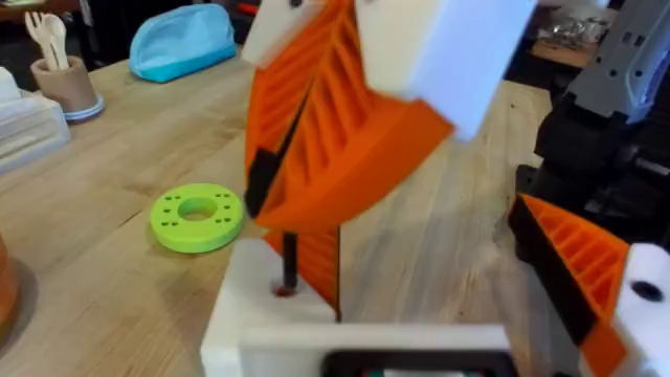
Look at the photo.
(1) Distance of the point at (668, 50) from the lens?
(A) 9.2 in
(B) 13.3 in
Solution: (B) 13.3 in
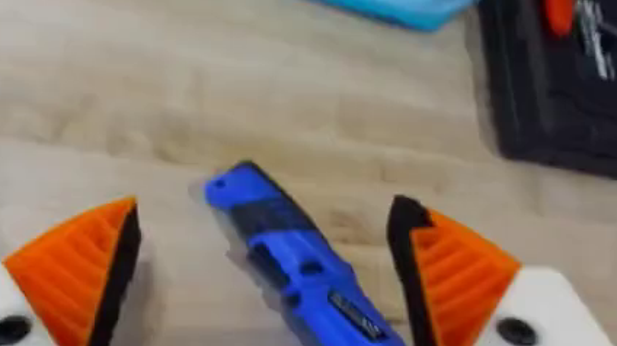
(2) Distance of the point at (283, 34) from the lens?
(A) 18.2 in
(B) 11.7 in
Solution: (A) 18.2 in
